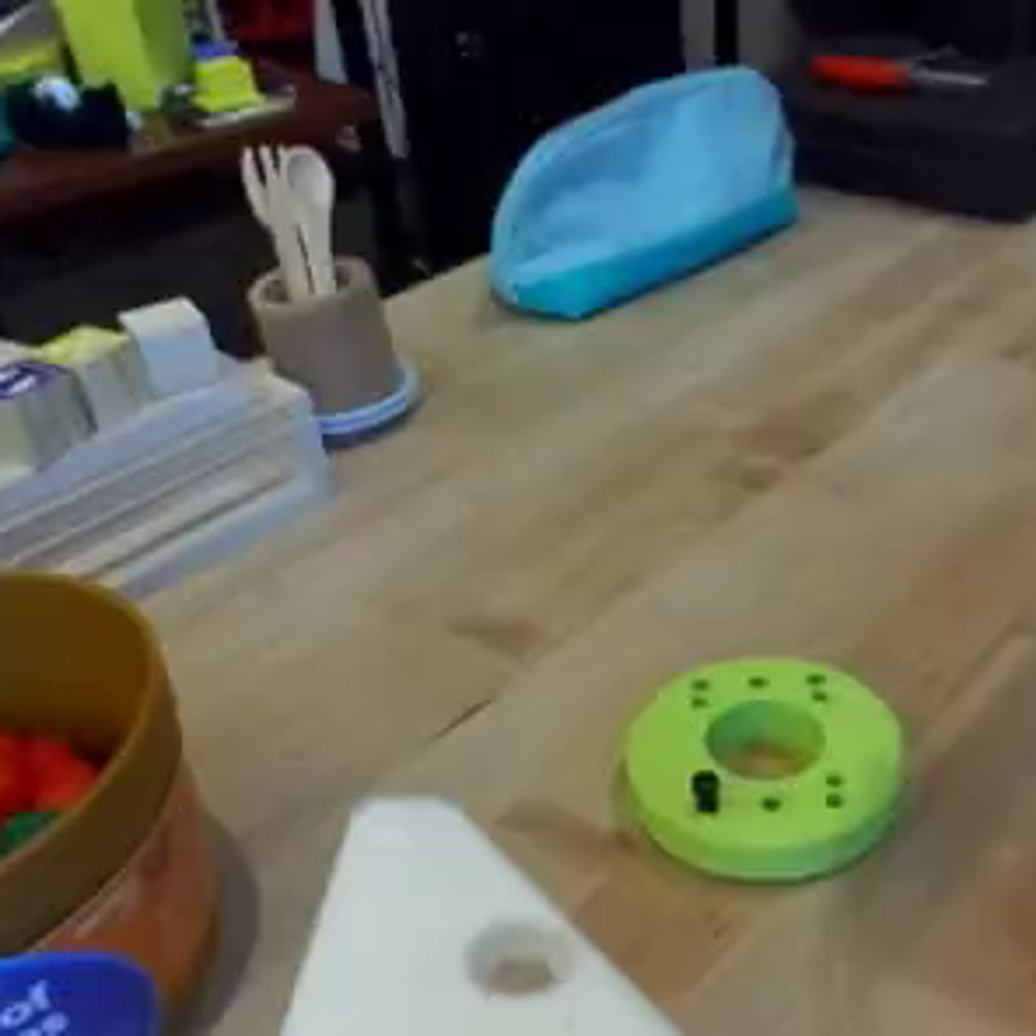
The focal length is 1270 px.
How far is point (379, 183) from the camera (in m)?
2.765
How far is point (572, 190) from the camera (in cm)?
69.7
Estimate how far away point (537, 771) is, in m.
0.426
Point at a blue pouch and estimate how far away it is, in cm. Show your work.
Position in the image: (652, 187)
Opposite edges: (599, 111), (674, 273)
Apparent size = sqrt((674 - 599)^2 + (273 - 111)^2) = 179 px
Actual size ≈ 9.6 cm
Distance = focal length * actual size / apparent size = 1270 * 9.6 / 179 = 68.1 cm
